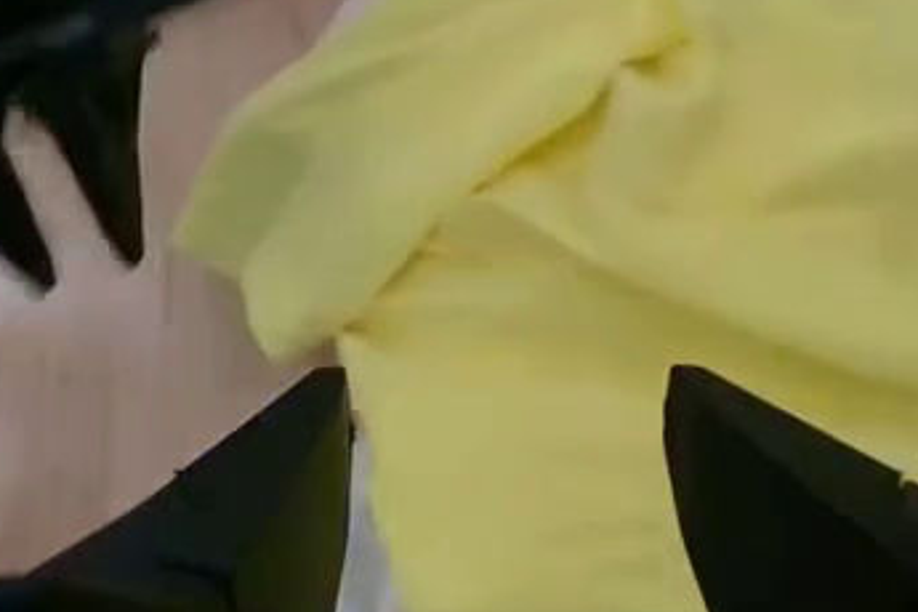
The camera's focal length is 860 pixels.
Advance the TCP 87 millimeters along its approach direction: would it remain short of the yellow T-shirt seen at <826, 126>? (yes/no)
yes
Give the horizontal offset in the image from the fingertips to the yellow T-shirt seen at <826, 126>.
right: 11.4 centimeters
